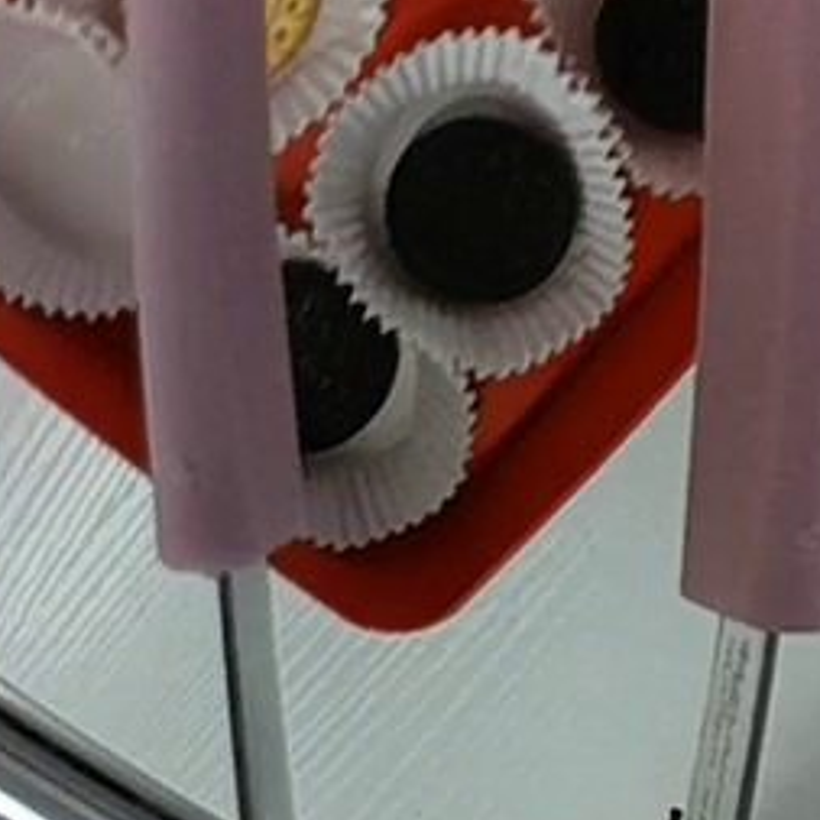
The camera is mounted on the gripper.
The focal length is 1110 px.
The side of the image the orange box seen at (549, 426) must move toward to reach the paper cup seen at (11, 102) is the left.
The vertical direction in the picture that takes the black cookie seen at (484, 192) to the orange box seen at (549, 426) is down.
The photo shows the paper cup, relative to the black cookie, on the left.
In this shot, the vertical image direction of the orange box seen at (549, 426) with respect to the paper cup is down.
